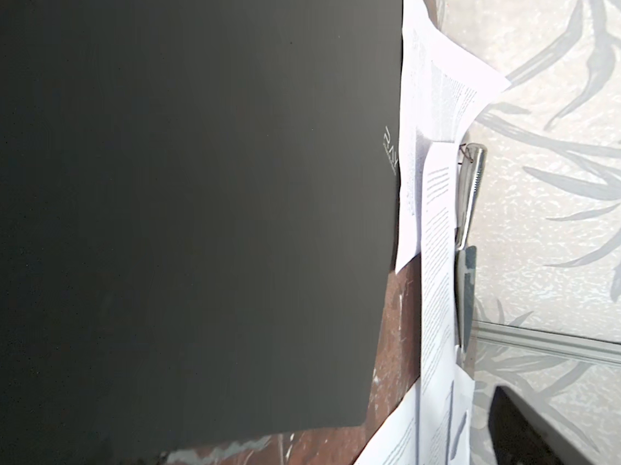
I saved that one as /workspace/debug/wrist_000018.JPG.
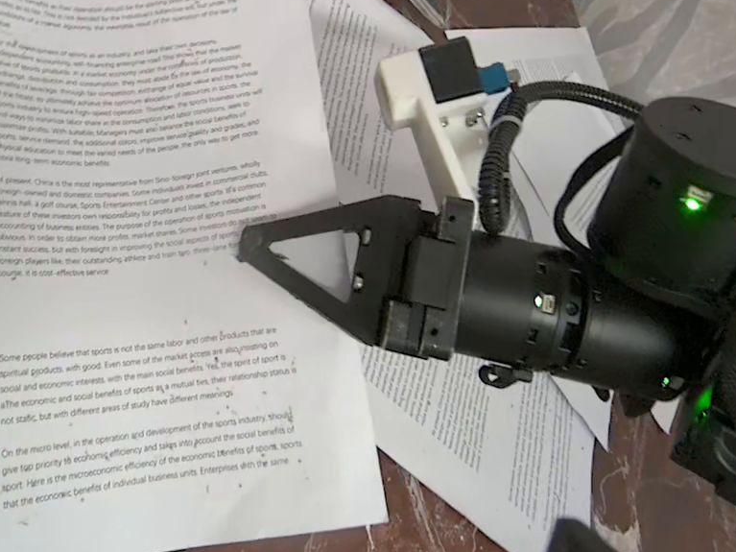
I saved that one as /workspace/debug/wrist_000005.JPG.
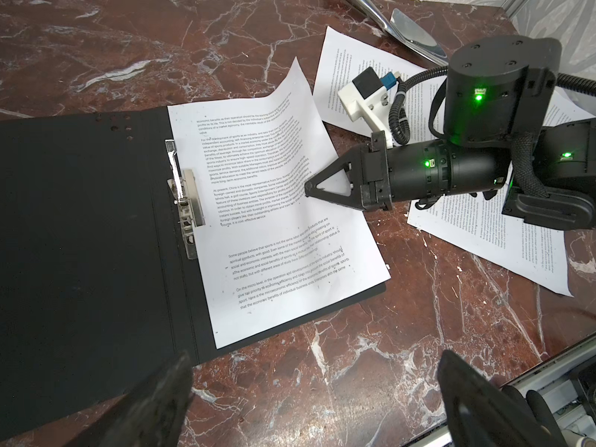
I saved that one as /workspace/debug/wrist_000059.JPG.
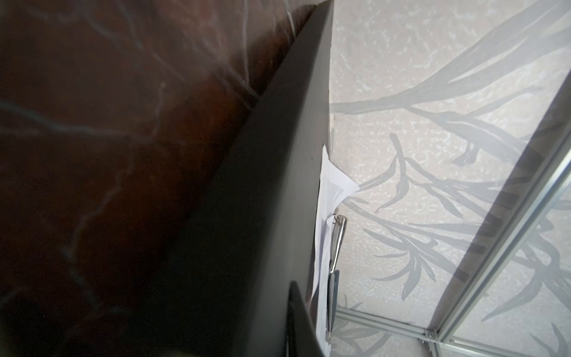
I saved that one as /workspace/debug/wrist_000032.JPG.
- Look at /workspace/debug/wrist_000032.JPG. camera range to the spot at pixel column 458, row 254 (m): 0.536
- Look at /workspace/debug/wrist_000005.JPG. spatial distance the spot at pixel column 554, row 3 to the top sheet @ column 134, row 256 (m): 0.647
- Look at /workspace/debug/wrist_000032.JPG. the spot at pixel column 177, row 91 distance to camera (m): 0.061
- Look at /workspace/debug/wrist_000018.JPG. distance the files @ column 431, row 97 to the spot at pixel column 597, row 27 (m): 0.203
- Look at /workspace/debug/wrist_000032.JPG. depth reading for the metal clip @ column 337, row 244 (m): 0.520
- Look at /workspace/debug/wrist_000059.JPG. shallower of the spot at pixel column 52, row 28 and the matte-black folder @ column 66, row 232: matte-black folder @ column 66, row 232
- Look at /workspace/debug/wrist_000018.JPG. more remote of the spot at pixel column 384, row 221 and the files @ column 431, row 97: files @ column 431, row 97
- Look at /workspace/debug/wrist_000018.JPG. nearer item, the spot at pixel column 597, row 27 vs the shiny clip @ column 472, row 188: spot at pixel column 597, row 27
